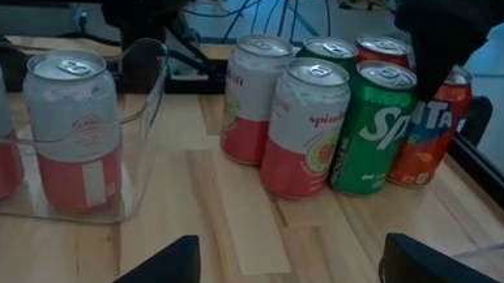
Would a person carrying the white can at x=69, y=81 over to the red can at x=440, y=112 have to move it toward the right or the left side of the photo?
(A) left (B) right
B

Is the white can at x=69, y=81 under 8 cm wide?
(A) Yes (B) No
A

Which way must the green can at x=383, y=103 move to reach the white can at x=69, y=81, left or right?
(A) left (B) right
A

